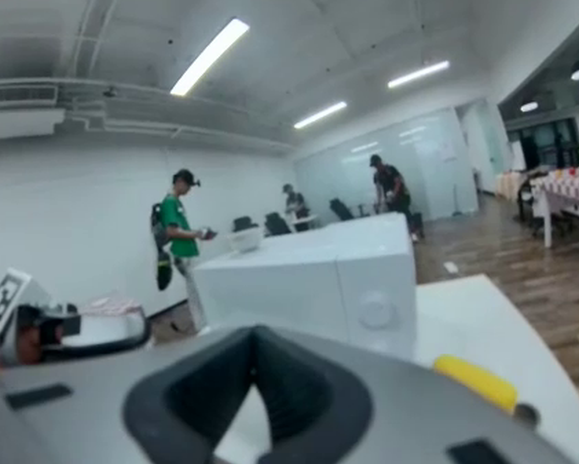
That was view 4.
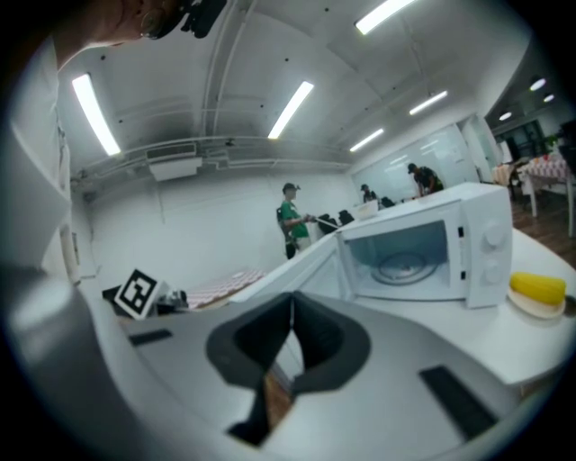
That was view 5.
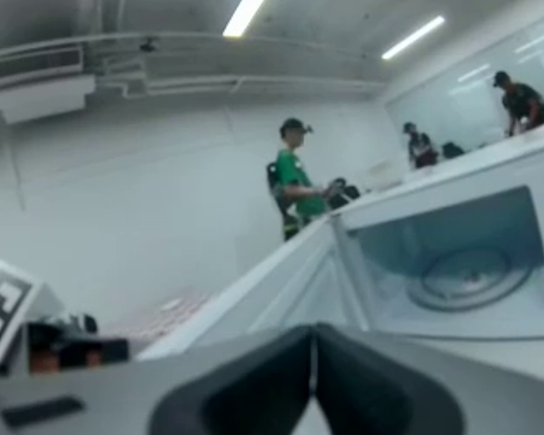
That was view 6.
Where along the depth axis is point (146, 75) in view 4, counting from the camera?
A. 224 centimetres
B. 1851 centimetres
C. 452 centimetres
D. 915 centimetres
A.
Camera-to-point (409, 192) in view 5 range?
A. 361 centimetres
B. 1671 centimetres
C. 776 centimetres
A.
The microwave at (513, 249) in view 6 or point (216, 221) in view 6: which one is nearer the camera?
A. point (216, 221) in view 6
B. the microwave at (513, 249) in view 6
B.
